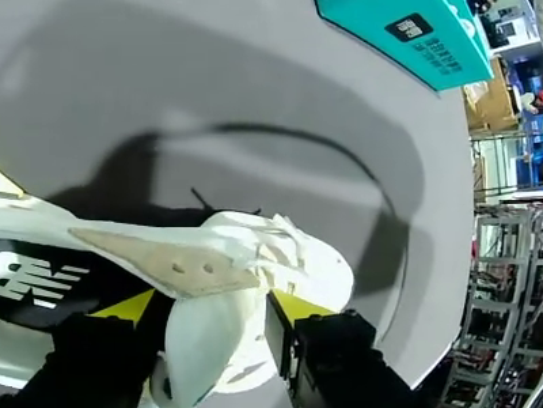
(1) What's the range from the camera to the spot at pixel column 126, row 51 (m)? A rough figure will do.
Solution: 0.17
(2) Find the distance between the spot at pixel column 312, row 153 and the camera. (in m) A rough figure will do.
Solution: 0.27
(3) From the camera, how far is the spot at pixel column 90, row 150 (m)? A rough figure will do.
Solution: 0.16
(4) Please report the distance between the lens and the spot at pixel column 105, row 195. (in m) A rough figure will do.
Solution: 0.16
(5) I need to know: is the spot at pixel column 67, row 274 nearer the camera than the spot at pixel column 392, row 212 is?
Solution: yes
